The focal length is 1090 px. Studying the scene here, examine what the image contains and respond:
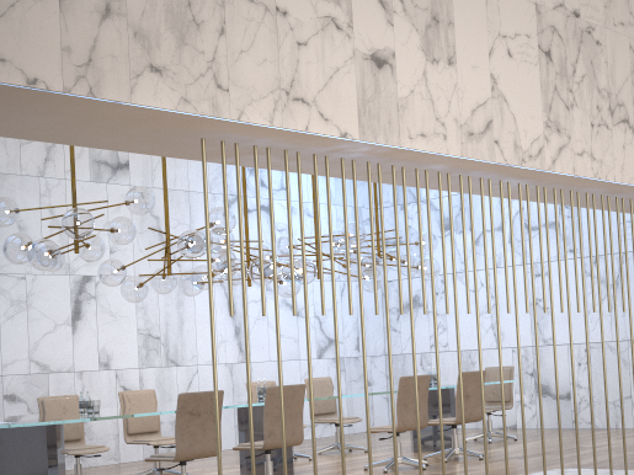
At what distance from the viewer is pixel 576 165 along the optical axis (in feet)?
27.3

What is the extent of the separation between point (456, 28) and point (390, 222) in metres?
11.1

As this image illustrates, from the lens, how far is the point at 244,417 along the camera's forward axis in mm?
11474

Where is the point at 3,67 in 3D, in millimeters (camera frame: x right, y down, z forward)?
(-1386, -749, 5004)

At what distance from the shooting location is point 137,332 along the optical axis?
49.1ft

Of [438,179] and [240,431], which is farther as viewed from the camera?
[240,431]

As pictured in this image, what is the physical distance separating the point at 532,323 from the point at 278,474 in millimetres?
6232

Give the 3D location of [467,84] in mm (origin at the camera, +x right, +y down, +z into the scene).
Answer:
(1018, -1034, 7434)

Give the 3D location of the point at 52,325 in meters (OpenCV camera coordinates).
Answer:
(-3.36, 1.13, 14.08)

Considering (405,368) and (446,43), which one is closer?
(446,43)

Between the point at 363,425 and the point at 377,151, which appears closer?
the point at 377,151

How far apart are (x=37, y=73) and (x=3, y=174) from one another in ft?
30.0

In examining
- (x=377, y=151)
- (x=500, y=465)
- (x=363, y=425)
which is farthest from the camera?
(x=363, y=425)

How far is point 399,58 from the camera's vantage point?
22.8ft

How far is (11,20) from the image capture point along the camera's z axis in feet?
16.6

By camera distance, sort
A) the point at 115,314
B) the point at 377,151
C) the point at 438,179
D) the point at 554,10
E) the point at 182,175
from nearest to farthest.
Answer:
the point at 377,151
the point at 438,179
the point at 554,10
the point at 115,314
the point at 182,175

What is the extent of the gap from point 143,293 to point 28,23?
6519 mm

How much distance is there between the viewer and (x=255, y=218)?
16.7m

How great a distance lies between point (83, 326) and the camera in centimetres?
1439

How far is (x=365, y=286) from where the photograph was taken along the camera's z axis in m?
12.6

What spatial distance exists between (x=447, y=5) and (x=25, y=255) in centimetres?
459

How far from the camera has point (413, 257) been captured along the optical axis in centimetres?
1270

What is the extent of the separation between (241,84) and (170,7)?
21.9 inches
